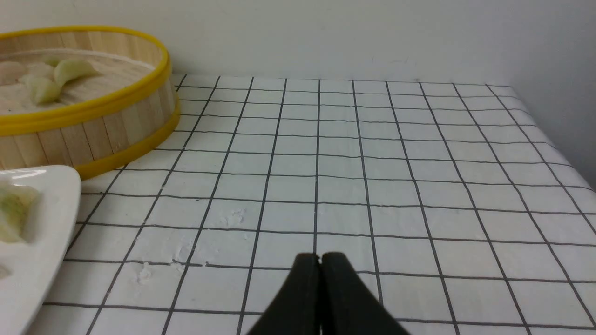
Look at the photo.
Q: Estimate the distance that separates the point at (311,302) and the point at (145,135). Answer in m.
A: ~0.391m
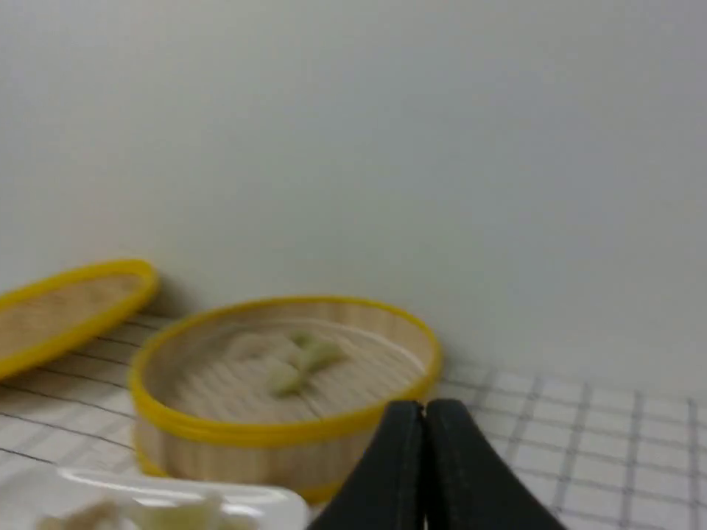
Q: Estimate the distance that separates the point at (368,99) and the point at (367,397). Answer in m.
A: ~0.275m
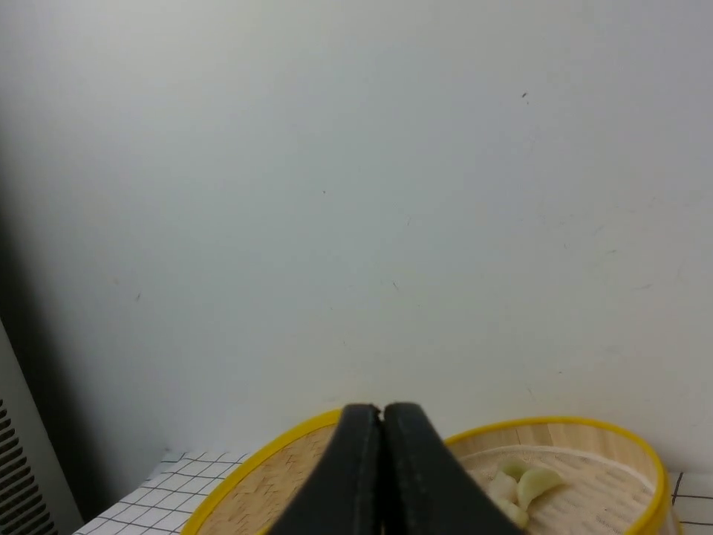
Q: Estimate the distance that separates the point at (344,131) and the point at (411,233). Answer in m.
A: ~0.131m
